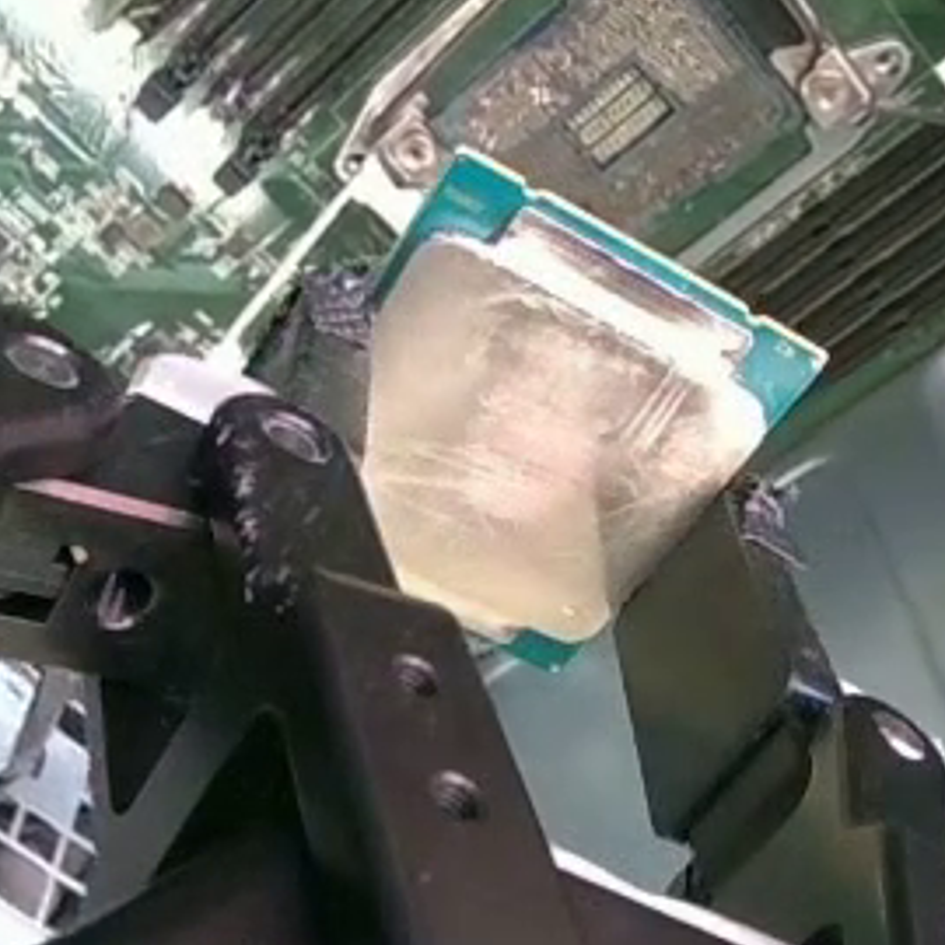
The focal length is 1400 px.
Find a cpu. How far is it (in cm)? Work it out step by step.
Location: (544, 428)
Endpoints: (373, 324), (694, 516)
Span in the image = sqrt((694 - 373)**2 + (516 - 324)**2) = 374 px
Physical span ~ 4.1 cm
Distance = focal length * physical span / span in the image = 1400 * 4.1 / 374 = 15.3 cm
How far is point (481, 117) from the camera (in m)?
0.28
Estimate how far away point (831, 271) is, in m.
0.30
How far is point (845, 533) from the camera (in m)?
0.30
